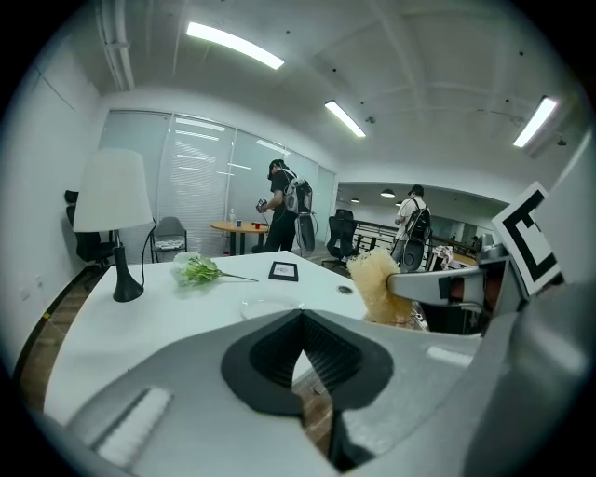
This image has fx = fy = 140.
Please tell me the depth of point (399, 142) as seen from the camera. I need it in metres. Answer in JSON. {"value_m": 2.421}
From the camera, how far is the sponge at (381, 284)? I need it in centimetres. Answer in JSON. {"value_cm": 15.2}
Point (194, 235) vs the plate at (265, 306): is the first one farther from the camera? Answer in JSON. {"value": true}
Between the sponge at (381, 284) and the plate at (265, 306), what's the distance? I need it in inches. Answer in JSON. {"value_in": 11.2}
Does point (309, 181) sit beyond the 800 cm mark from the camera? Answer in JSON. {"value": false}
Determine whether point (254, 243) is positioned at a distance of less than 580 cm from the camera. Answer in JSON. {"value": true}
